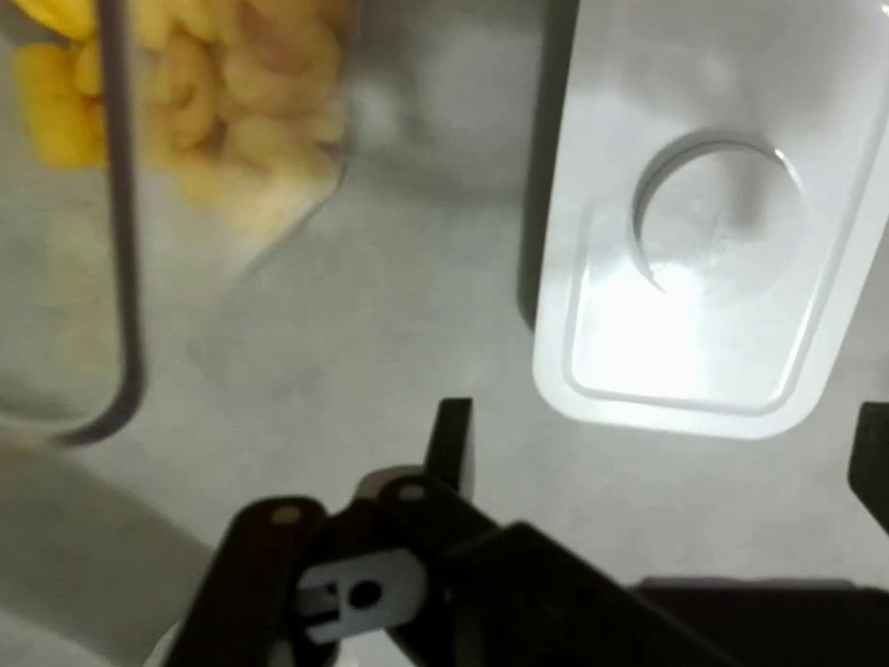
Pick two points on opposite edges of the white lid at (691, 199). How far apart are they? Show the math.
True size ~ 12.3 cm
Endpoints: (554, 182), (885, 224)
Size in pixels = sqrt((885 - 554)**2 + (224 - 182)**2) = 334 px
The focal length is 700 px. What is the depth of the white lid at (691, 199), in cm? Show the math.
Distance = focal length * true size / size in pixels = 700 * 12.3 / 334 = 25.8 cm
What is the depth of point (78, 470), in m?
0.330
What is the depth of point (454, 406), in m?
0.150
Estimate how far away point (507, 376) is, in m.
0.296
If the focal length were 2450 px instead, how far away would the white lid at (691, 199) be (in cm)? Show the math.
Distance = focal length * true size / size in pixels = 2450 * 12.3 / 334 = 90.2 cm
